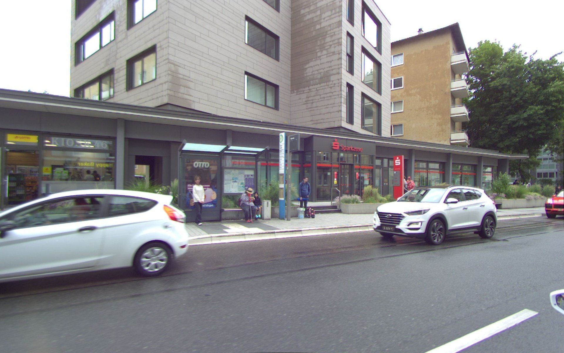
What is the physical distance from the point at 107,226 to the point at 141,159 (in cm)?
1830

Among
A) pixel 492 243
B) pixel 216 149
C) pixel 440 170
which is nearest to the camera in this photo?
pixel 492 243

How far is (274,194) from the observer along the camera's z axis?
43.6 feet

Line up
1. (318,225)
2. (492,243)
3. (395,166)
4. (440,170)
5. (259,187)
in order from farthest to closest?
(440,170) → (395,166) → (259,187) → (318,225) → (492,243)

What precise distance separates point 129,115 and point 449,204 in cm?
1308

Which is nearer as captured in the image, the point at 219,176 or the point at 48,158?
the point at 219,176

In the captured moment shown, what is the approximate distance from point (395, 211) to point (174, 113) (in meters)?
10.5

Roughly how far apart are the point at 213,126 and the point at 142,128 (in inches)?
132

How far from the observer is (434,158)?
82.4 ft

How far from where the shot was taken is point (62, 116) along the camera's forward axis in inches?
481

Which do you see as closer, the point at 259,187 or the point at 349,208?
the point at 259,187

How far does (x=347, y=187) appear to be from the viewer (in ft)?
70.5

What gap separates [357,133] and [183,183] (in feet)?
41.4

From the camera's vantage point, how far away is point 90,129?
1268 cm

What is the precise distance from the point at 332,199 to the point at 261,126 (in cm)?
626

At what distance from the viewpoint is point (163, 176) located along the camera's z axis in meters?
14.7

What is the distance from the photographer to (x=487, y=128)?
36583 millimetres

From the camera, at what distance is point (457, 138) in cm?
3105

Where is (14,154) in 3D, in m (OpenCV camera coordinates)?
(-16.09, -1.38, 17.24)

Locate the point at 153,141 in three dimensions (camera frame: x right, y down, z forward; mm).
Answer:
(-6514, -1757, 14462)

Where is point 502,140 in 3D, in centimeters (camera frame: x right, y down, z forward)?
(2594, -431, 3442)

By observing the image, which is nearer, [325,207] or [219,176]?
[219,176]

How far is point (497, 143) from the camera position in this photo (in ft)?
114
